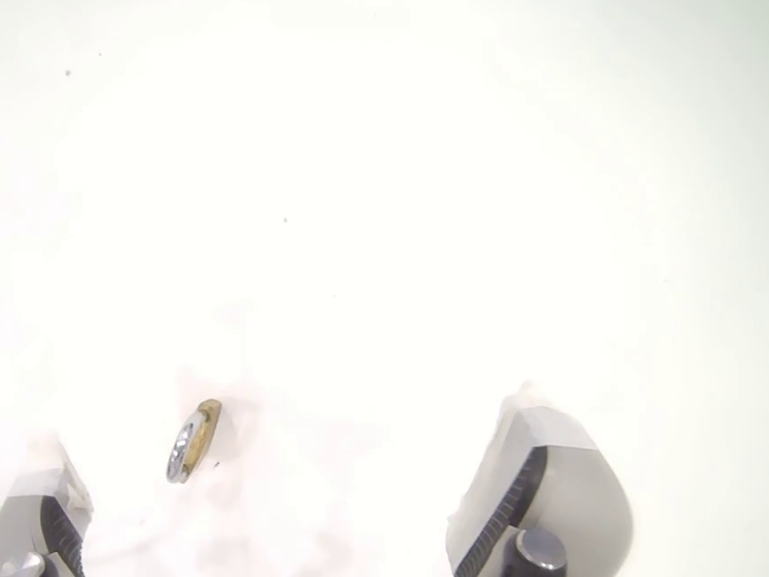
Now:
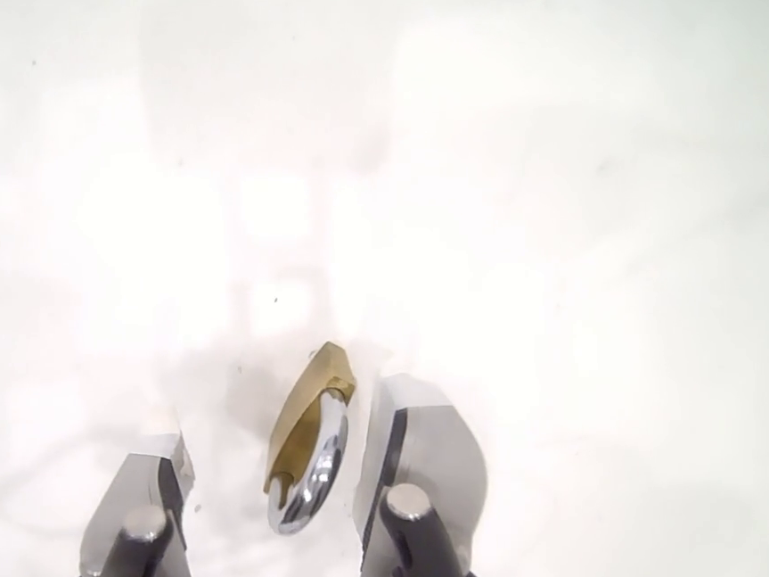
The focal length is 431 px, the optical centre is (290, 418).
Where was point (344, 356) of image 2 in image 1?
[219, 404]
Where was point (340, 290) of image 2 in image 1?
[214, 369]
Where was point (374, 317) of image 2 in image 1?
[236, 383]
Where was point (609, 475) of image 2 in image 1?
[407, 468]
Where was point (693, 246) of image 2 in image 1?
[401, 324]
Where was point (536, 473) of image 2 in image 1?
[359, 471]
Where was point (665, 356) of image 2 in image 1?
[410, 385]
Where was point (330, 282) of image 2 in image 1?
[208, 366]
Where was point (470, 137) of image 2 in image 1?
[266, 289]
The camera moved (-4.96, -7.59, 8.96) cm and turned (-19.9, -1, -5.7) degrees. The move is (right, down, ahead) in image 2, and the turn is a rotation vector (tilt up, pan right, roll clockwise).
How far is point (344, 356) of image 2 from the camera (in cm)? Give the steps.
Match in image 1: (219, 404)
Lens distortion: small
Corrected for the turn = (219, 404) rotated by (19.9, 1, 5.7) degrees = (231, 239)
Parallax in y = 239 − 356 = -117 px
Pixels from centre = 239 − 418 = -179 px
Depth = (focal length × move down − pixels from centre × move ahead) / parallax = (431 × (-7.59) − (-179) × 8.96) / (-117) = (-3271.29 − (-1603.84)) / (-117) = -1667.45 / (-117) = 14.3 cm
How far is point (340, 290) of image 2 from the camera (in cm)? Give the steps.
Match in image 1: (214, 369)
Lens distortion: small
Corrected for the turn = (214, 369) rotated by (19.9, 1, 5.7) degrees = (228, 197)
Parallax in x = 228 − 340 = -112 px
Pixels from centre = 228 − 290 = -62 px
Depth = (focal length × move right − pixels from centre × move ahead) / parallax = (431 × (-4.96) − (-62) × 8.96) / (-112) = (-2137.76 − (-555.52)) / (-112) = -1582.24 / (-112) = 14.1 cm
